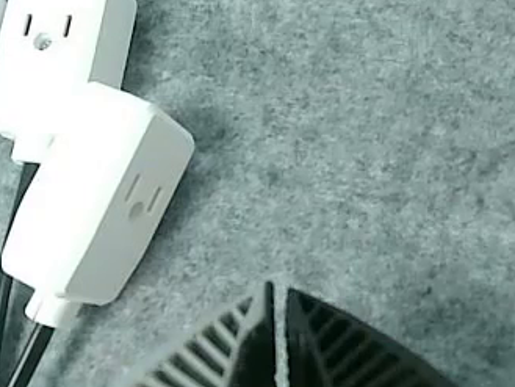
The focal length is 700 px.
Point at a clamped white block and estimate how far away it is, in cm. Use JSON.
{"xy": [93, 206], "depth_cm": 16.0}
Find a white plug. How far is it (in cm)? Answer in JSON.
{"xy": [66, 33], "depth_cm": 18.9}
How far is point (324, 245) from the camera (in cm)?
17.7
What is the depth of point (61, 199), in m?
0.160
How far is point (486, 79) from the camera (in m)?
0.186
